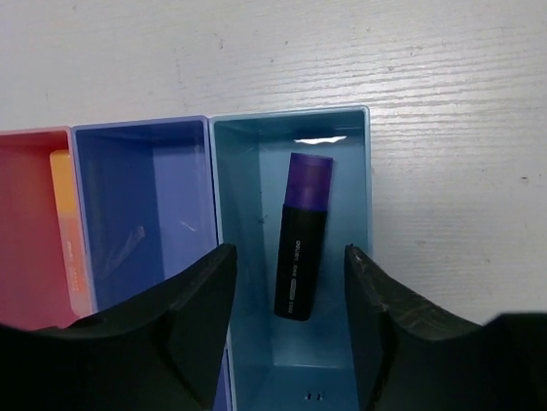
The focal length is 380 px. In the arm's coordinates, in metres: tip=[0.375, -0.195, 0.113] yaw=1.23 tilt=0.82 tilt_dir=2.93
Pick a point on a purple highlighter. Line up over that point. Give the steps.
Purple highlighter: pixel (304, 214)
Where the gripper would land: (313, 228)
Error right in the picture ≈ -0.005 m
Error up in the picture ≈ 0.009 m
Picture right, in the arm's axes = (cos(yaw), sin(yaw)) = (cos(1.23), sin(1.23)) = (0.334, 0.942)
Picture up, in the arm's axes = (-sin(yaw), cos(yaw)) = (-0.942, 0.334)
Move = error right × picture right + error up × picture up = -0.005 × (0.334, 0.942) + 0.009 × (-0.942, 0.334) = (-0.010, -0.002) m
Target = tip + move = (0.375, -0.195) + (-0.010, -0.002) = (0.365, -0.197) m
Distance to move = √((-0.010)² + (-0.002)²) = 0.010 m
Lined up before moving (within 0.02 m)? 0.010 < 0.02, so yes
